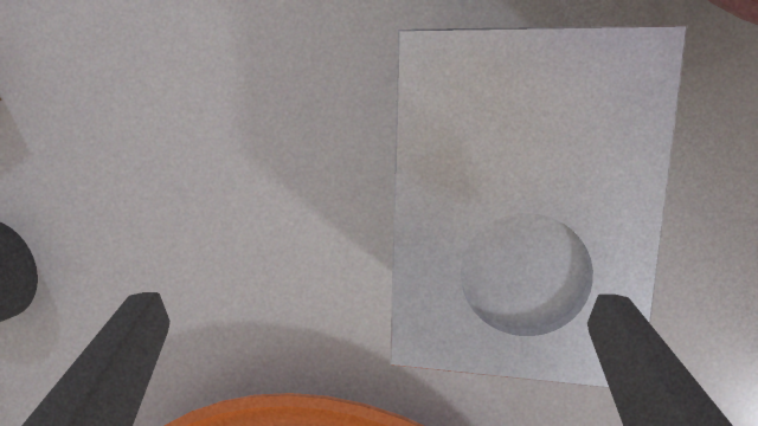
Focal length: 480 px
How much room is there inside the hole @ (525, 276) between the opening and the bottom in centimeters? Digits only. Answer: 0.4
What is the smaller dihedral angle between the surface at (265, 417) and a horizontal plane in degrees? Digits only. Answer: 30
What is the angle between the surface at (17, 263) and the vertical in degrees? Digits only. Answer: 0
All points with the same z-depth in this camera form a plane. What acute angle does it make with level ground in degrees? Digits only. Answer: 14
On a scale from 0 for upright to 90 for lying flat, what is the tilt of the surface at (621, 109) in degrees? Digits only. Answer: 90
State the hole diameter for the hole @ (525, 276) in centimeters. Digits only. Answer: 3.1
